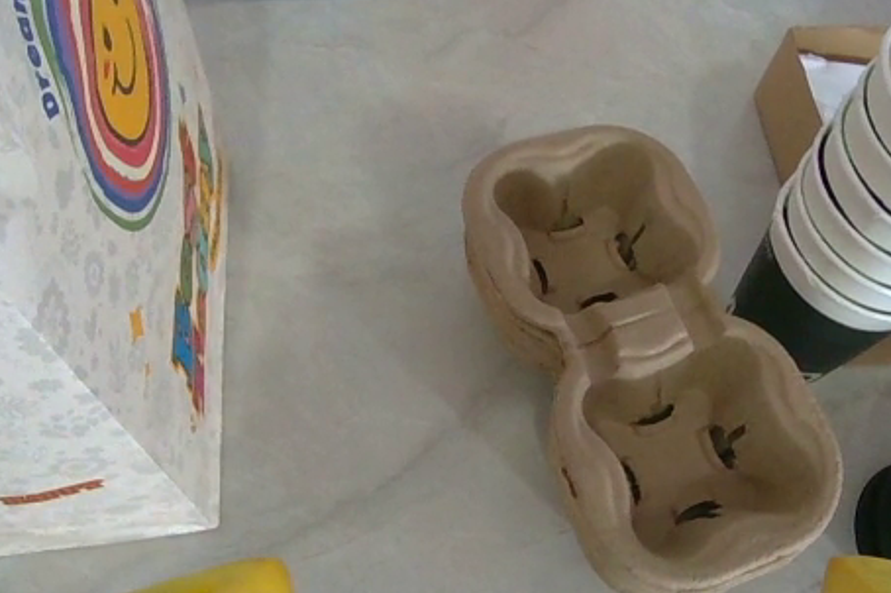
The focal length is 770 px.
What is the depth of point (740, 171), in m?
0.49
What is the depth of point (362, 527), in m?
0.35
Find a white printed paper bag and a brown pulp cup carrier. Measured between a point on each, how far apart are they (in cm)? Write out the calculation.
White printed paper bag: at (79, 179), depth ≈ 19.8 cm
Brown pulp cup carrier: at (693, 452), depth ≈ 35.0 cm
Difference across the image ≈ 21.2 cm
Depth difference = 35.0 − 19.8 = 15.2 cm
Total distance = √(difference across the image² + depth difference²) = √(21.2² + 15.2²) = 26.1 cm
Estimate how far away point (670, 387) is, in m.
0.35
